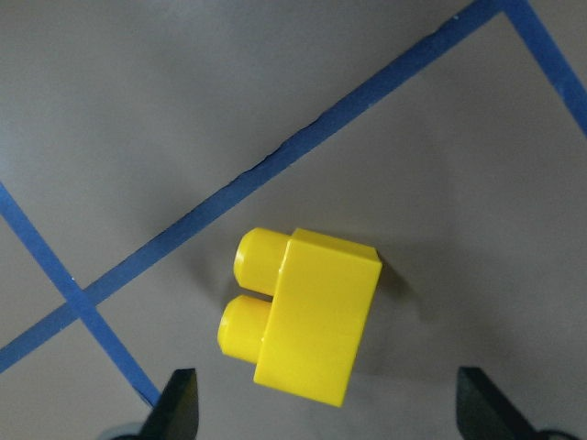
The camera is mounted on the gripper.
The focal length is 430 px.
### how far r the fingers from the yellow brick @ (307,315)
0.9 inches

